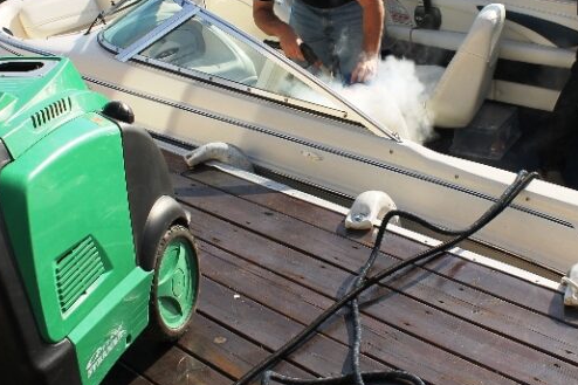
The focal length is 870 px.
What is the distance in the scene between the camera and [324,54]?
5244 millimetres

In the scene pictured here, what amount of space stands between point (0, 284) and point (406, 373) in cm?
146

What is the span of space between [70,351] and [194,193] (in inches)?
84.1

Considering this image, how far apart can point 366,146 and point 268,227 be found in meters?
0.71

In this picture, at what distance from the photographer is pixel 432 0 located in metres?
5.84

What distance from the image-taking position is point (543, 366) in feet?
10.4

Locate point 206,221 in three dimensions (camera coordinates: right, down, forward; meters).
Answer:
(-0.41, 0.14, 4.40)

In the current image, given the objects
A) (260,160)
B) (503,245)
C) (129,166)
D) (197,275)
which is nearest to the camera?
(129,166)

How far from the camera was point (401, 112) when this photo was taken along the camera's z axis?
16.4 ft

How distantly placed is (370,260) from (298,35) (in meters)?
1.99

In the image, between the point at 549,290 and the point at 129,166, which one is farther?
the point at 549,290

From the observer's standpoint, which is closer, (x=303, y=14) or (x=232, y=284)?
(x=232, y=284)

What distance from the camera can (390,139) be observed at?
4488 mm

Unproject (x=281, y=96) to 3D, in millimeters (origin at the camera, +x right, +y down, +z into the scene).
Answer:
(-41, -538, 4875)

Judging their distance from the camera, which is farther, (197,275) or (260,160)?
(260,160)

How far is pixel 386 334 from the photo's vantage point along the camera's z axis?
11.2 ft

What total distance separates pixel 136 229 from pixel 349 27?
102 inches

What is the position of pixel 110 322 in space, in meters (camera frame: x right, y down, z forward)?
(-0.56, 0.40, 2.81)

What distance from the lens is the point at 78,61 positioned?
224 inches

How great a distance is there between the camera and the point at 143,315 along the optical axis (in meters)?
3.06

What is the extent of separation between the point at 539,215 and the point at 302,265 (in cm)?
112

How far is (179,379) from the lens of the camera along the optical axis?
3.27m

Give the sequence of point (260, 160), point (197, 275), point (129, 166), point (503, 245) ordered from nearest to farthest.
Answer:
point (129, 166), point (197, 275), point (503, 245), point (260, 160)
